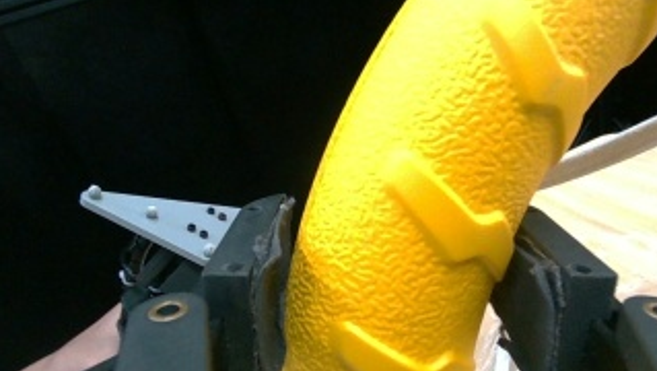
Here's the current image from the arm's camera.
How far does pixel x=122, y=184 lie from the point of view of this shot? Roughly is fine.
Pixel x=122, y=184 sits about 113cm away.
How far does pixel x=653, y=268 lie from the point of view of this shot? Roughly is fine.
Pixel x=653, y=268 sits about 34cm away.
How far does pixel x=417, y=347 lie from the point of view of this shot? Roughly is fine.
Pixel x=417, y=347 sits about 8cm away.
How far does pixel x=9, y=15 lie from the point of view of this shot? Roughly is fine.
Pixel x=9, y=15 sits about 90cm away.
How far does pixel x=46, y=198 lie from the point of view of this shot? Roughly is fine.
Pixel x=46, y=198 sits about 108cm away.
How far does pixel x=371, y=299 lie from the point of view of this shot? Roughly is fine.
Pixel x=371, y=299 sits about 8cm away.
